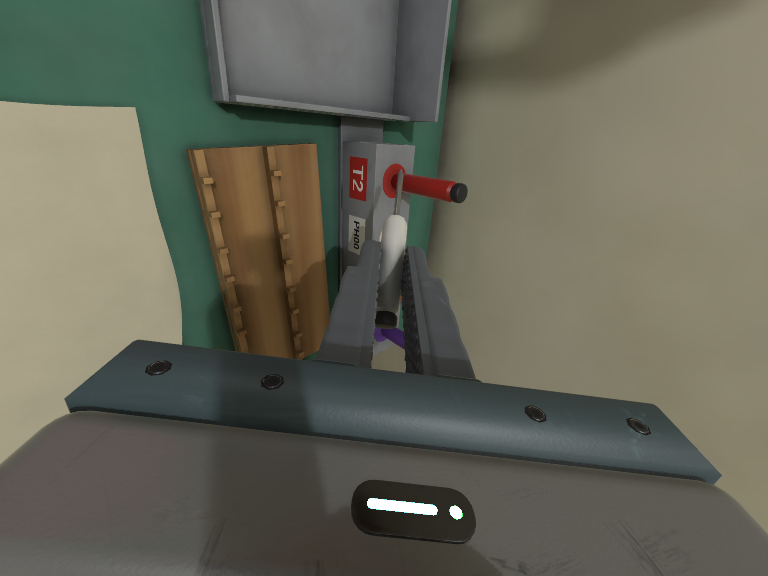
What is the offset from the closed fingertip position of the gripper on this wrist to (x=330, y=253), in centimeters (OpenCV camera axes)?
(-5.9, -1.8, 12.9)

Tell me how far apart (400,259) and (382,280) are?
1.8 cm

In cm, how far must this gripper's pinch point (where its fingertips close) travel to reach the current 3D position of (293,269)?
13.1

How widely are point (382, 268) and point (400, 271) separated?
1.1 centimetres

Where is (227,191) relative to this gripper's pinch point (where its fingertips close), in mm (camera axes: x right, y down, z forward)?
(-120, -54, 34)

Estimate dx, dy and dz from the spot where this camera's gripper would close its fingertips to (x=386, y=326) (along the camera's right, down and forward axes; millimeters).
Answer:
(-3, 39, -16)

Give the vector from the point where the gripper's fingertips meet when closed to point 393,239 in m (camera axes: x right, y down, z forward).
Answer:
(0.001, -0.013, -0.005)

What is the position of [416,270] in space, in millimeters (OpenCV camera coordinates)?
(17, -9, 168)

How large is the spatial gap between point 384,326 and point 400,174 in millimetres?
106

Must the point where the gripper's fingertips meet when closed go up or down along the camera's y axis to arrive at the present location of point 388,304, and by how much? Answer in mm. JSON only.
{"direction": "down", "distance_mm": 26}

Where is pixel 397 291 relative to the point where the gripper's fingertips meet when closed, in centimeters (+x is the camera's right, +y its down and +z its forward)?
(0.3, 1.9, -1.3)

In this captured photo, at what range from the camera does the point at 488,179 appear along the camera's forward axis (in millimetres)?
377

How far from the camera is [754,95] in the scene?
22.6 centimetres

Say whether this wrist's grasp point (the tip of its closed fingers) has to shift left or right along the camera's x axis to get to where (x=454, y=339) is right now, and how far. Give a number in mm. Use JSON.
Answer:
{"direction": "right", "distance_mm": 20}

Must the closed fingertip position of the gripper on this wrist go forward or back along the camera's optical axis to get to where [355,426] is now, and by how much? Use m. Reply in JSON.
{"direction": "back", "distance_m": 0.144}

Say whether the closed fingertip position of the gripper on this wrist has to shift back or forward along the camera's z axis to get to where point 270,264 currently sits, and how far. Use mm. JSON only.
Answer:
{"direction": "forward", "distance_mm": 79}

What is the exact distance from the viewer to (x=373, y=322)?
0.12 metres

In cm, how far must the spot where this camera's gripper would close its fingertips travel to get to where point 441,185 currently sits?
8.8

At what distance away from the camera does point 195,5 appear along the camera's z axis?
0.20m

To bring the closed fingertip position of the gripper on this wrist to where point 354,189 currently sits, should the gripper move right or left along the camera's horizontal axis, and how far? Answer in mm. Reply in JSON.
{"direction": "left", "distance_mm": 31}
